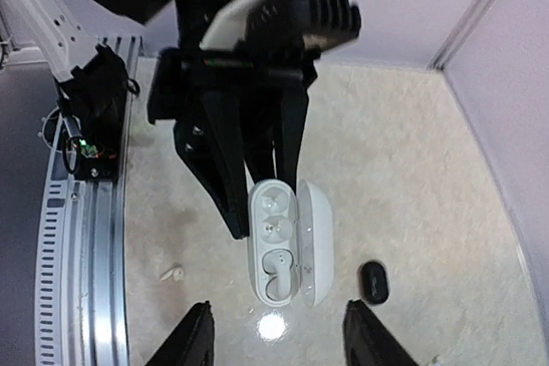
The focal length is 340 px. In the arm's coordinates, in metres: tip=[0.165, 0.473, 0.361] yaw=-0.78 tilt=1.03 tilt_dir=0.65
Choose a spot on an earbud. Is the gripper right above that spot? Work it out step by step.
Earbud: at (278, 261)
Going straight down, the gripper lands at: (218, 335)
Gap right in the picture ≈ 0.014 m
Gap up in the picture ≈ 0.032 m
Picture right, in the arm's axes = (cos(yaw), sin(yaw)) = (cos(-0.78), sin(-0.78)) = (0.711, -0.703)
Picture up, in the arm's axes = (-sin(yaw), cos(yaw)) = (0.703, 0.711)
Move = gap right · picture right + gap up · picture up = 0.014 · (0.711, -0.703) + 0.032 · (0.703, 0.711) = (0.032, 0.013) m
Goal = tip + move = (0.165, 0.473) + (0.032, 0.013) = (0.197, 0.486) m
Distance to move = √(0.032² + 0.013²) = 0.035 m
Lined up (within 0.02 m)? 0.035 ≥ 0.02, so no
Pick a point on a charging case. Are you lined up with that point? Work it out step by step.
Charging case: at (291, 224)
Going straight down, the gripper lands at: (218, 335)
Gap right in the picture ≈ 0.019 m
Gap up in the picture ≈ 0.050 m
Picture right, in the arm's axes = (cos(yaw), sin(yaw)) = (cos(-0.78), sin(-0.78)) = (0.711, -0.703)
Picture up, in the arm's axes = (-sin(yaw), cos(yaw)) = (0.703, 0.711)
Move = gap right · picture right + gap up · picture up = 0.019 · (0.711, -0.703) + 0.050 · (0.703, 0.711) = (0.049, 0.022) m
Goal = tip + move = (0.165, 0.473) + (0.049, 0.022) = (0.214, 0.495) m
Distance to move = √(0.049² + 0.022²) = 0.054 m
Lined up (within 0.02 m)? 0.054 ≥ 0.02, so no
